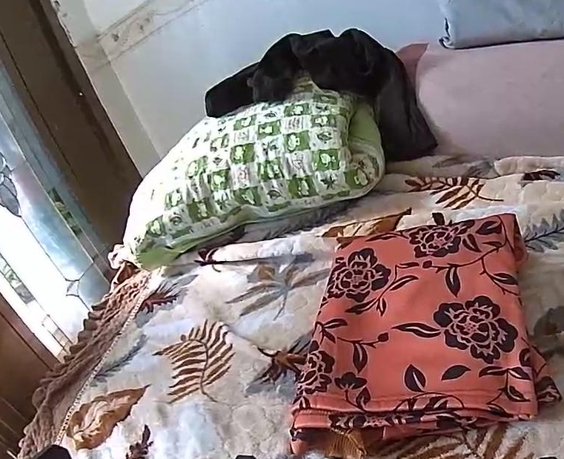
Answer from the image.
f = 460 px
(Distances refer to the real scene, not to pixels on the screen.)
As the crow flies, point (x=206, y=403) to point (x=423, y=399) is 0.28 meters.
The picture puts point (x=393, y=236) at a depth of 0.52 meters.
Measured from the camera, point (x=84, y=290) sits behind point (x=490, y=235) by 0.79 meters.
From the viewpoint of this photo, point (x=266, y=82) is 0.82 meters away.
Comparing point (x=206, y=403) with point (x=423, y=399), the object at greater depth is point (x=206, y=403).
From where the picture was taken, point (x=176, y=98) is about 1.34 meters away.
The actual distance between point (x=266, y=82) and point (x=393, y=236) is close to 0.45 meters.
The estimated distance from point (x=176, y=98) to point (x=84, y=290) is 0.61 meters.
